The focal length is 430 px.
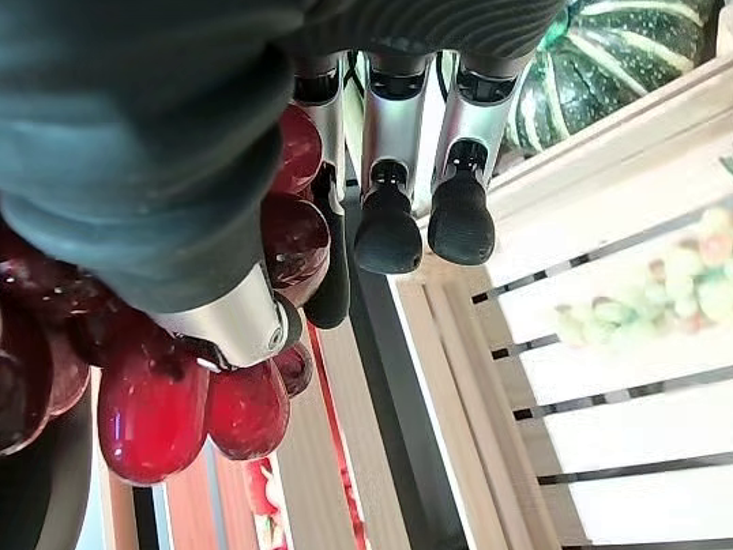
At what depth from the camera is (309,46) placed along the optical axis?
0.253 ft

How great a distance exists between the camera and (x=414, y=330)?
0.46 m

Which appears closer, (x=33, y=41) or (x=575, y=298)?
(x=33, y=41)

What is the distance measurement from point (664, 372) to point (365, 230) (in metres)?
0.44

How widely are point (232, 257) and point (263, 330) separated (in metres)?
0.02

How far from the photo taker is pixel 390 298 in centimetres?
50.8

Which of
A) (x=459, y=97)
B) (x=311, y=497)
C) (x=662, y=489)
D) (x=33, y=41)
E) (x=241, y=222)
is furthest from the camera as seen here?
(x=662, y=489)

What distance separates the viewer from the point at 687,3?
0.36 meters

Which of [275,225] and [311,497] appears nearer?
[275,225]

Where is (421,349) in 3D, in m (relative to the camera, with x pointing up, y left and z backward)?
(-0.081, -0.058, -0.460)

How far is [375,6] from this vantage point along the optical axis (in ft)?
0.23

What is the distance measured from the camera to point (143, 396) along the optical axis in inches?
3.11

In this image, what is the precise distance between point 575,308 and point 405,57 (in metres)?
0.43

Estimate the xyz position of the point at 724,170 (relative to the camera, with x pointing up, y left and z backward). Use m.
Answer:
(0.098, -0.338, -0.424)

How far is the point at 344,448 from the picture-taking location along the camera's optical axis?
0.41 meters

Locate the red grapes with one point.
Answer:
[150, 411]

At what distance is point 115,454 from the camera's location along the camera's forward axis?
7.9 centimetres
